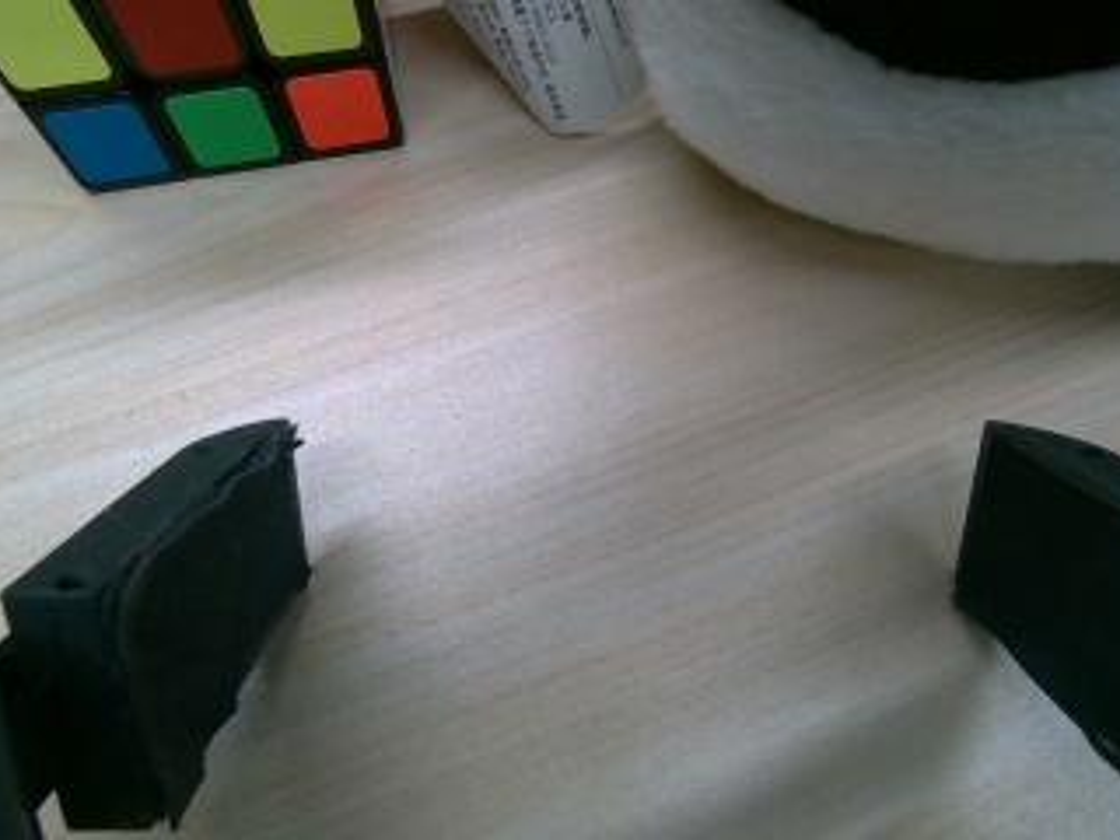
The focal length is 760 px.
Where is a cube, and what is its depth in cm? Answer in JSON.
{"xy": [183, 82], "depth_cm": 11.5}
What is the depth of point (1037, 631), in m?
0.076
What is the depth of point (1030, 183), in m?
0.081
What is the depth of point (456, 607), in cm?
9.9
